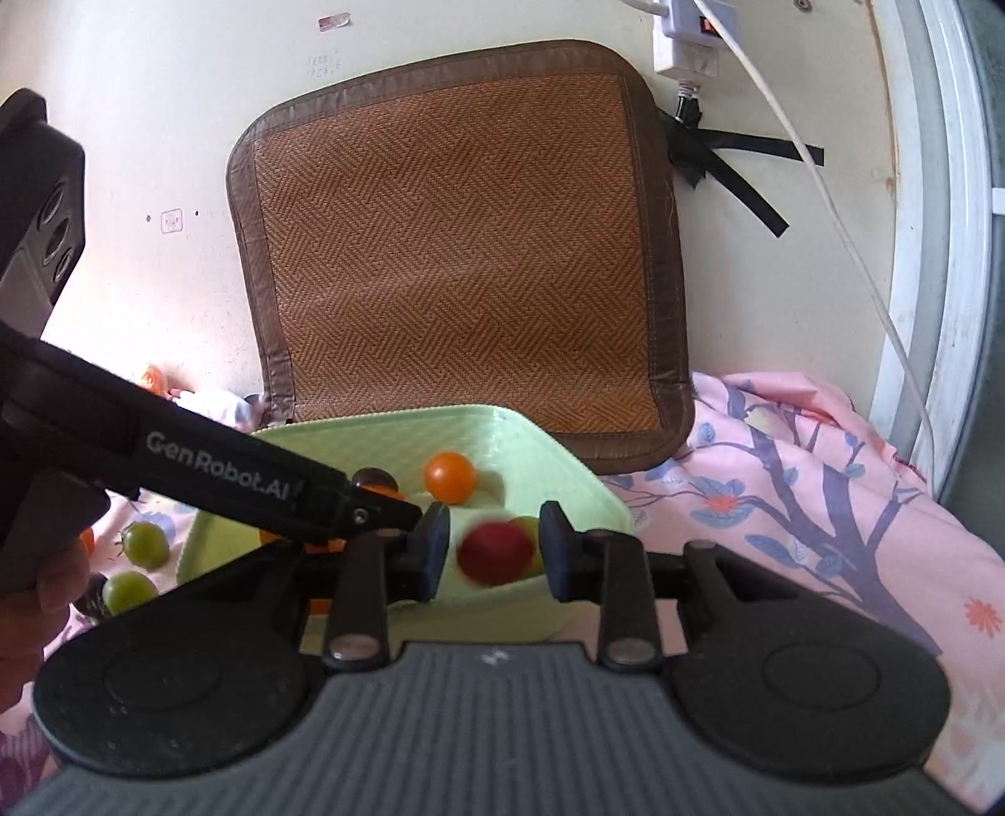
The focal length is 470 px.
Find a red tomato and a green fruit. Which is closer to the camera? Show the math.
Red tomato: at (448, 474), depth ≈ 26.2 cm
Green fruit: at (144, 542), depth ≈ 19.2 cm
Comparison: 19.2 < 26.2
Closer: green fruit
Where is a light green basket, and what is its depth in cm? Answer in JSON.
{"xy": [525, 469], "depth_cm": 25.0}
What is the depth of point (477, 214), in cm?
34.5
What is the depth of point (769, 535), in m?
0.221
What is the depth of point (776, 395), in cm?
35.4
